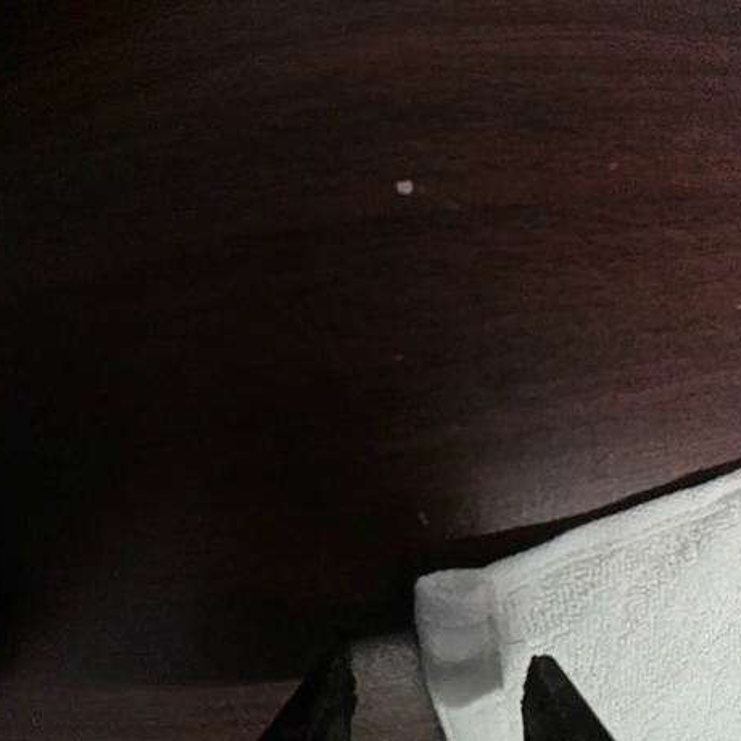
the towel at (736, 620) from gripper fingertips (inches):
3
